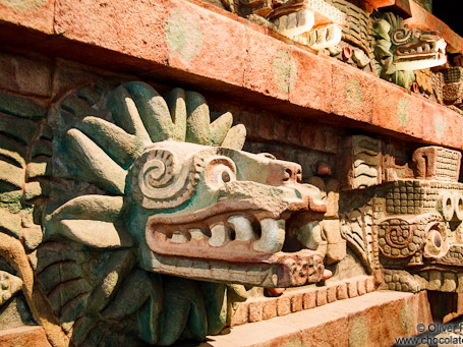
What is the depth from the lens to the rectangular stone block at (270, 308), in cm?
318.9
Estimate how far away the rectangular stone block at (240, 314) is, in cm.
298.6
